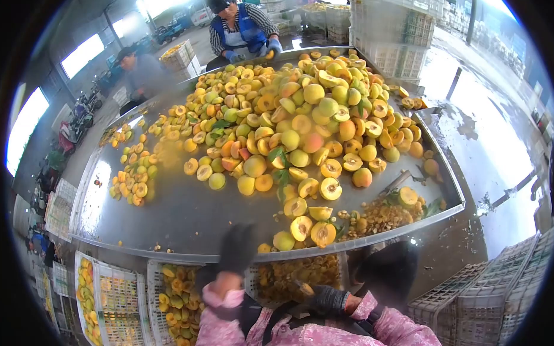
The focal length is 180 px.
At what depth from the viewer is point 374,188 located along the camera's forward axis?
0.493m

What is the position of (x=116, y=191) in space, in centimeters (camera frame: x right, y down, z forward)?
(-84.7, 9.3, 68.2)

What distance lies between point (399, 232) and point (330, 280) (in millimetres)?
341

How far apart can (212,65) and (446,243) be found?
195.8 cm

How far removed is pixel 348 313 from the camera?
12.02 inches

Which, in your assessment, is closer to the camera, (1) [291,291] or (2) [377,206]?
(2) [377,206]

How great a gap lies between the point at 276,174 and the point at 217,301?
364 mm

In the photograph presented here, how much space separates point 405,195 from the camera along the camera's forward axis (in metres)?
0.403

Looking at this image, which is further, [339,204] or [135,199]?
[135,199]

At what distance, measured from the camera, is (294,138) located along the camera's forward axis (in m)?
0.511

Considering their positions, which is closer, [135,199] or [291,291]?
[291,291]

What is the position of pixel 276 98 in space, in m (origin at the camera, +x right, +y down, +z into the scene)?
(-0.004, -0.262, 0.606)

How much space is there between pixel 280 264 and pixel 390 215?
1.485 feet

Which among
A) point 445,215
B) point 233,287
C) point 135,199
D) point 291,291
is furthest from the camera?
point 135,199

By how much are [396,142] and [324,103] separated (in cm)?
28.7

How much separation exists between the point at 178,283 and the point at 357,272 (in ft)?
2.527

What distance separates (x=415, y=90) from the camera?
2.343ft

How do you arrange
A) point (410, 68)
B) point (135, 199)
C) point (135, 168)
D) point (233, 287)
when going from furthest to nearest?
point (410, 68), point (135, 168), point (135, 199), point (233, 287)

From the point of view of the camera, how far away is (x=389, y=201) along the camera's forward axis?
1.392 feet

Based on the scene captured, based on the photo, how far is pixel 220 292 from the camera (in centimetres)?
27.6

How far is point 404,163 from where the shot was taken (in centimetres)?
51.1

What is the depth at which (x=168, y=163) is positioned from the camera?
692 mm

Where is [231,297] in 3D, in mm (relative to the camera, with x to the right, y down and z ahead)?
(-86, 229, 276)
